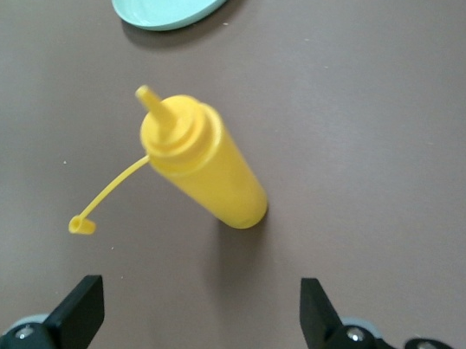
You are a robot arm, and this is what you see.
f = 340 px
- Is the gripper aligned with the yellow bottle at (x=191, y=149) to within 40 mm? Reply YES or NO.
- NO
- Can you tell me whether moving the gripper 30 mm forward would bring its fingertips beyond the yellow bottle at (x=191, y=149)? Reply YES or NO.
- YES
